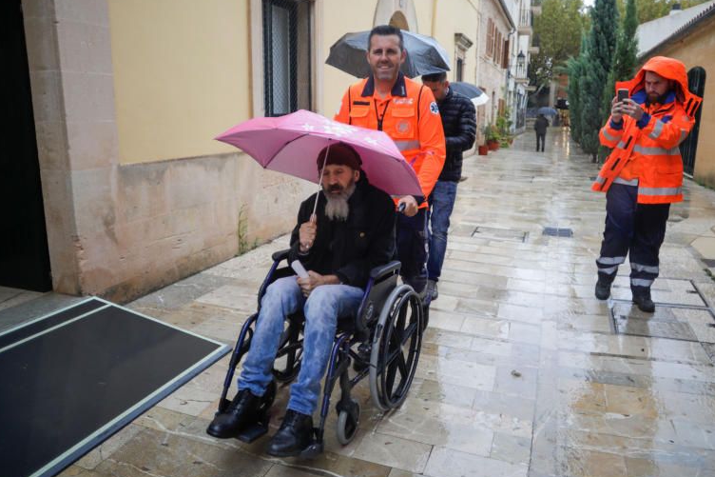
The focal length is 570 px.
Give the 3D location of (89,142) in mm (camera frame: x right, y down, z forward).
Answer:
(-1867, -672, 4008)

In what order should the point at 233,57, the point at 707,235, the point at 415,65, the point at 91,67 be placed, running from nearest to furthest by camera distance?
the point at 91,67 → the point at 415,65 → the point at 233,57 → the point at 707,235

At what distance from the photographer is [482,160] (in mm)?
17574

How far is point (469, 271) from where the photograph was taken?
554cm

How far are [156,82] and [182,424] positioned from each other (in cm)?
295

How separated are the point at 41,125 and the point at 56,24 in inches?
26.2

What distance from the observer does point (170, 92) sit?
4.82m

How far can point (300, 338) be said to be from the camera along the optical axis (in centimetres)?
311

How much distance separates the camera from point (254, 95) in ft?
19.5

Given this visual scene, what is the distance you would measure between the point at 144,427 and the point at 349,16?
6922 millimetres

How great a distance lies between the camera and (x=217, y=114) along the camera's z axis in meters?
5.46

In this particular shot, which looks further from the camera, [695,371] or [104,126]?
[104,126]

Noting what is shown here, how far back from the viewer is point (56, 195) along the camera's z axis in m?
3.95

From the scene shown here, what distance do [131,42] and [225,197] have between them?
170 cm

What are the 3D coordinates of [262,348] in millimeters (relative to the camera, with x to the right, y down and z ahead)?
(-412, 481, 2502)

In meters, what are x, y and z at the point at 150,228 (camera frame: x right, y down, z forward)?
(-1.68, -0.09, 4.66)

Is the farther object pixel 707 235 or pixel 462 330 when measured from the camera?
pixel 707 235

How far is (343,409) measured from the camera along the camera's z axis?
2.56 meters

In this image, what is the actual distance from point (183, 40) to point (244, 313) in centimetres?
243

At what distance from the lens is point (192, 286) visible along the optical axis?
4894 millimetres

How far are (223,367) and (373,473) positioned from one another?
4.37 feet

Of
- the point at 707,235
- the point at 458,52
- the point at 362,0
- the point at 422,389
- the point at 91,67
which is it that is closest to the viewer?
the point at 422,389

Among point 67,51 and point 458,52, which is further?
point 458,52
